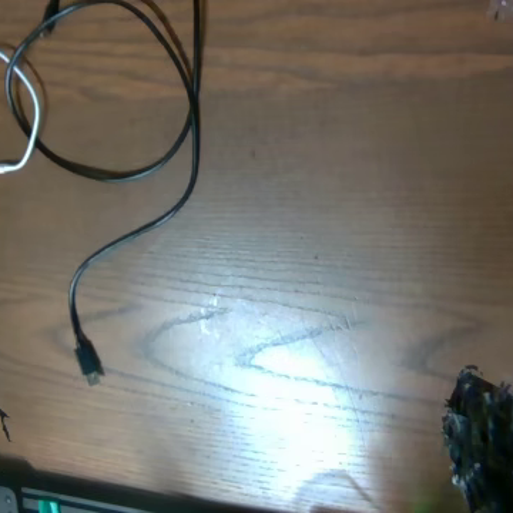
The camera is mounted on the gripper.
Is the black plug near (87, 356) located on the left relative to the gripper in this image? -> yes
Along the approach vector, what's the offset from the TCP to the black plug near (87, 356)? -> 29.3 centimeters forward.
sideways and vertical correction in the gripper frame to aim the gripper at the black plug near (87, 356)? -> 11.6 centimeters left, 20.5 centimeters down.
